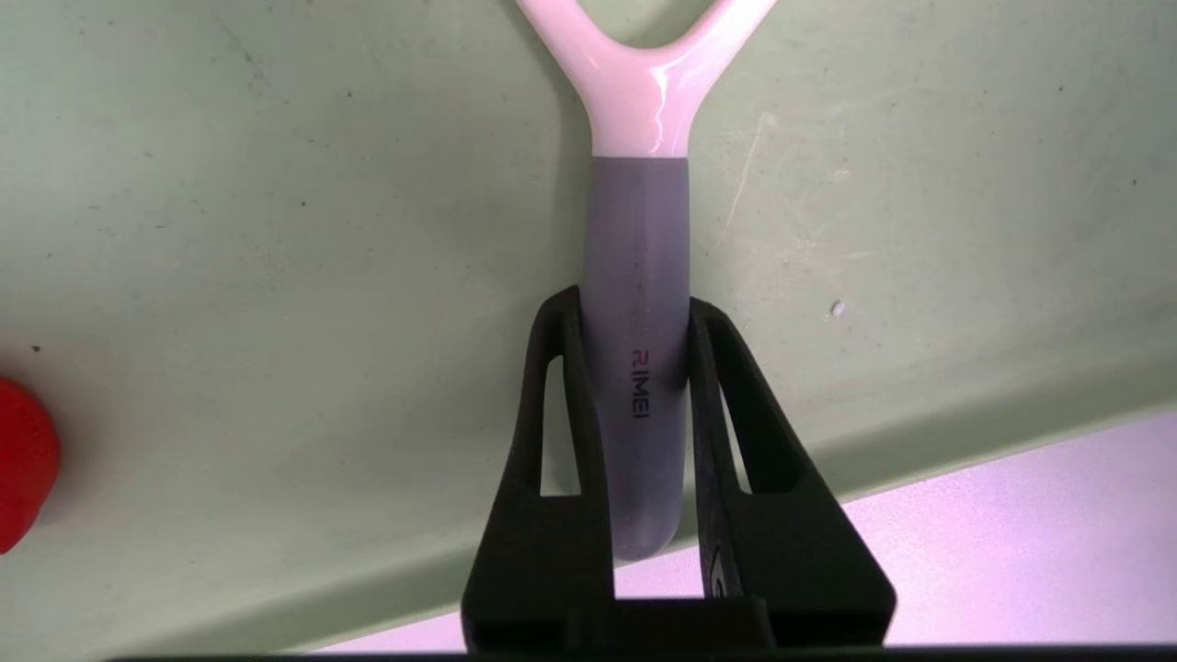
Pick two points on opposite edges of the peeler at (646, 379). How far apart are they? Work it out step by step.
Actual span ≈ 9.8 cm
Edges: (646, 50), (646, 557)
Span in the image = 557 - 50 = 507 px
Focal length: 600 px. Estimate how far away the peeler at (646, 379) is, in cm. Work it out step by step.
Distance from the camera = focal length × actual span / span in the image = 600 × 9.8 / 507 = 11.6 cm
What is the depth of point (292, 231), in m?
0.118
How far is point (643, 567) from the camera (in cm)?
15.2
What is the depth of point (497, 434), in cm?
13.6
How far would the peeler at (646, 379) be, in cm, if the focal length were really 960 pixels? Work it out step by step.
Distance from the camera = focal length × actual span / span in the image = 960 × 9.8 / 507 = 18.6 cm
